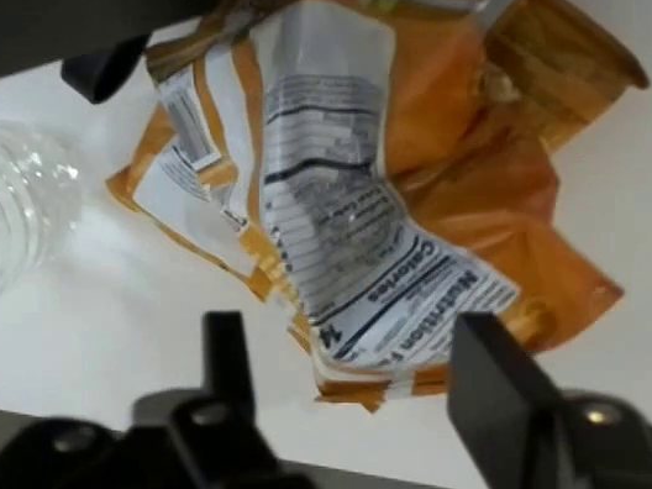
**Which one is closer up, the packet near x=341, y=189 or pixel x=117, y=140?**
The packet near x=341, y=189

**From where this photo was taken, how far away is pixel x=540, y=58? I need it in centimeters.**
27.9 centimetres

**Give the depth of pixel x=600, y=473 relative to the camera. I need it in centimeters.**
11.1 centimetres

**Estimate the distance from the camera to pixel x=494, y=26. I need it in centimeters.**
28.2 centimetres

**Find the distance between pixel x=47, y=247 and the camera. I need it in centimeters.**
34.9 centimetres

**How far off is pixel x=553, y=431 from whoever took this picture? I need it in centimeters.**
13.3 centimetres

**Depth reading at pixel x=642, y=168? I need it in centimeters.**
30.1 centimetres

